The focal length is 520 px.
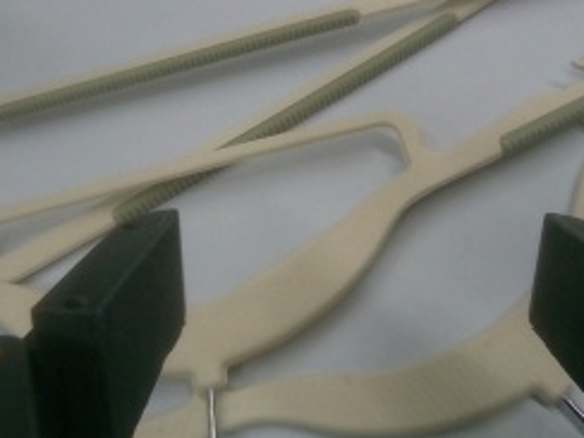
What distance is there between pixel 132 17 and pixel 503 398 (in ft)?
0.70

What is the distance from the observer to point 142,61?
218 mm

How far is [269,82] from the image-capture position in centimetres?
20.4

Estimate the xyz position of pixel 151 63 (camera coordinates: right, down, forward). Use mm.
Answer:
(-58, -64, 215)

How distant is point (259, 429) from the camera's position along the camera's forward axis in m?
0.14

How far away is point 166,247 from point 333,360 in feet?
0.24

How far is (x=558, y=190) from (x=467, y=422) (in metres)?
0.08

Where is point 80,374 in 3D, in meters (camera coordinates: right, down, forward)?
(-0.027, 0.020, 0.069)

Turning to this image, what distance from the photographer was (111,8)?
243 millimetres

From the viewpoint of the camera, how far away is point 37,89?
218mm

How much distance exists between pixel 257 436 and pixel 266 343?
0.96 inches

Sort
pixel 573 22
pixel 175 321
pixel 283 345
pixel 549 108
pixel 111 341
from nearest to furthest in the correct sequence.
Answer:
pixel 111 341 < pixel 175 321 < pixel 283 345 < pixel 549 108 < pixel 573 22

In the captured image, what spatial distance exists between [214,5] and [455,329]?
0.17 m

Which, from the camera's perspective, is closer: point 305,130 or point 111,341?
point 111,341

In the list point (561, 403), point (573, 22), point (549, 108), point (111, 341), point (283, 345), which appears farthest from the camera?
point (573, 22)

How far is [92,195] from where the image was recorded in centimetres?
18.9

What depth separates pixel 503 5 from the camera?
8.05 inches

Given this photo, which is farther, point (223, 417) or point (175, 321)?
point (223, 417)

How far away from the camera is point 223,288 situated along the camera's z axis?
0.16 metres

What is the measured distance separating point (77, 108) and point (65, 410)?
0.556ft

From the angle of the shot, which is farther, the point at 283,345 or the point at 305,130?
the point at 305,130

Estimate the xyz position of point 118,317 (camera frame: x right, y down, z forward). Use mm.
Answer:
(-24, 13, 72)

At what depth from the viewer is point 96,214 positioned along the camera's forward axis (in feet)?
0.61
